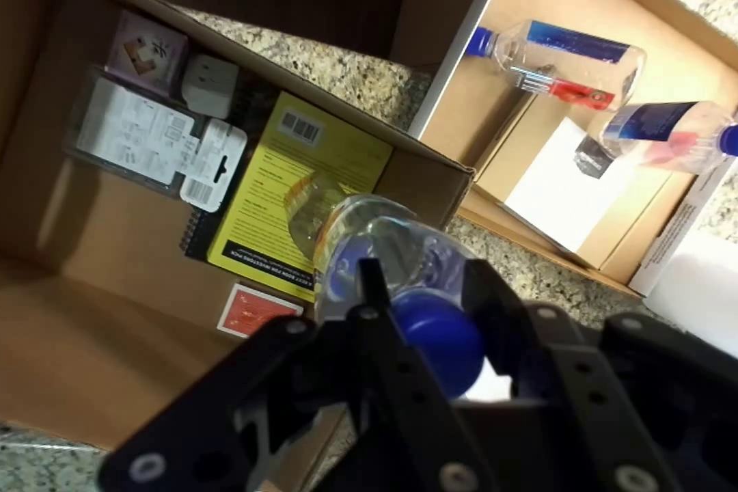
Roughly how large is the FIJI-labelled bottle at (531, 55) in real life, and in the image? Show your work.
Real size ≈ 17.7 cm
Endpoints: (470, 40), (636, 83)
Size in pixels = √((636 - 470)² + (83 - 40)²) = 171 px
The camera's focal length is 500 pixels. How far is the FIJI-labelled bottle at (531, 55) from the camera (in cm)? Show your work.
Distance = focal length · real size / size in pixels = 500 · 17.7 / 171 = 51.8 cm
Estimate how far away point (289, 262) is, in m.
0.585
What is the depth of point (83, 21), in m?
0.515
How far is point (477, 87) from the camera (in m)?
0.602
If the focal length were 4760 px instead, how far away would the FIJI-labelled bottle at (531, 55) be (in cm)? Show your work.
Distance = focal length · real size / size in pixels = 4760 · 17.7 / 171 = 492.7 cm
